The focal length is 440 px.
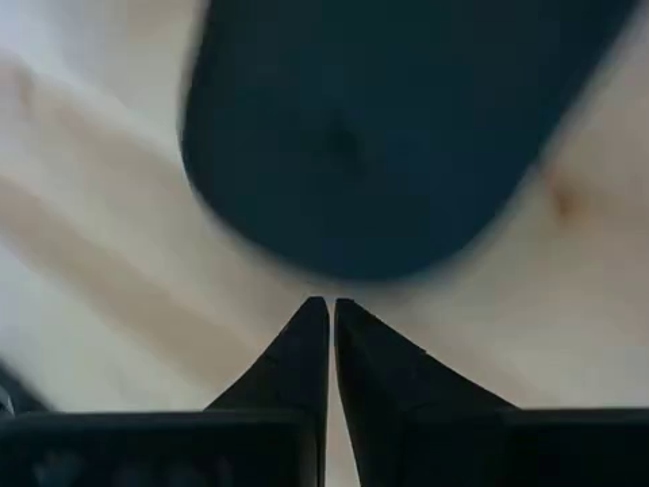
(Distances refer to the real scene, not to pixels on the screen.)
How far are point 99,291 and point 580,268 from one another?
0.158 metres

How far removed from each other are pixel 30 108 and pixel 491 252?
6.38 inches

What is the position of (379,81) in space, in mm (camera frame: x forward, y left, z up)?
(101, -12, 37)

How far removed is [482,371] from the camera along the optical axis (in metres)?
0.118

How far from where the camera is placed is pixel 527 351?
112 millimetres

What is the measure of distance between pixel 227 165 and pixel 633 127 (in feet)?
0.310

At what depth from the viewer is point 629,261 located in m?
0.099

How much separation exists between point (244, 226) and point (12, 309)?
139 millimetres

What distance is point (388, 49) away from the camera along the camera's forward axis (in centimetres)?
9.8

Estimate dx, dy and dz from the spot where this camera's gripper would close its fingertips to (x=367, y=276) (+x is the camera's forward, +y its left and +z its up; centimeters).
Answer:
(0.7, -0.7, 1.0)

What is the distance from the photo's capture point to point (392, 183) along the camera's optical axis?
4.18 inches

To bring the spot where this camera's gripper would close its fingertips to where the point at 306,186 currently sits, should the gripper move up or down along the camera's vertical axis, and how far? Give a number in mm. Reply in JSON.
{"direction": "up", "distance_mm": 33}

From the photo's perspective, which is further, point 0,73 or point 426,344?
point 0,73

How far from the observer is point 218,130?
12.0 cm

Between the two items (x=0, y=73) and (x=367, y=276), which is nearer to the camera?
(x=367, y=276)

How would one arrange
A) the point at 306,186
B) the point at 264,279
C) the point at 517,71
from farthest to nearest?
the point at 264,279
the point at 306,186
the point at 517,71

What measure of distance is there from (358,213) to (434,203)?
0.060 ft

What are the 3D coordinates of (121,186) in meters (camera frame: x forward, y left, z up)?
(0.146, 0.070, 0.020)

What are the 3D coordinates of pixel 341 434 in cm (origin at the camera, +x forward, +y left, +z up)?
(14.1, -0.5, -6.1)

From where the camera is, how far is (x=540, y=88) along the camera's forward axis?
92 millimetres

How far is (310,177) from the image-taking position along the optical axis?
113 mm

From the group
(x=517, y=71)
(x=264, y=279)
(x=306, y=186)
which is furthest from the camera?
(x=264, y=279)

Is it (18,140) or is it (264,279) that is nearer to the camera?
(264,279)

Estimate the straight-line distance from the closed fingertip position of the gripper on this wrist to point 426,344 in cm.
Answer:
2.8

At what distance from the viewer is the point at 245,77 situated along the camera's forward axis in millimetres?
113

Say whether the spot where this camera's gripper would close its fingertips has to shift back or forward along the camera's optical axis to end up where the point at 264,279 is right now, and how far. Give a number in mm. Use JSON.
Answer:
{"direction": "forward", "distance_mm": 25}

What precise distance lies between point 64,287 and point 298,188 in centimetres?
11.8
